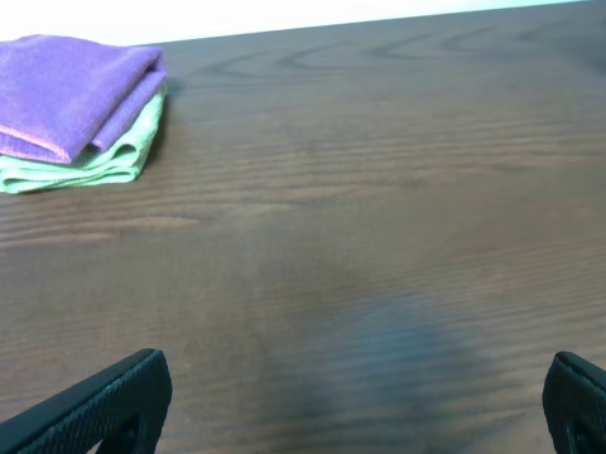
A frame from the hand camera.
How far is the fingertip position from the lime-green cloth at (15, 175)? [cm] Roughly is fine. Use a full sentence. The lime-green cloth at (15, 175) sits 35 cm from the gripper's fingertips.
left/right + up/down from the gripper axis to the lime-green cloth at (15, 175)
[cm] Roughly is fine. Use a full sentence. Move the gripper 26 cm to the left and 3 cm down.
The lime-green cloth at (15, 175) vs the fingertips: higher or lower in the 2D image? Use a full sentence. The lime-green cloth at (15, 175) is higher in the 2D image.
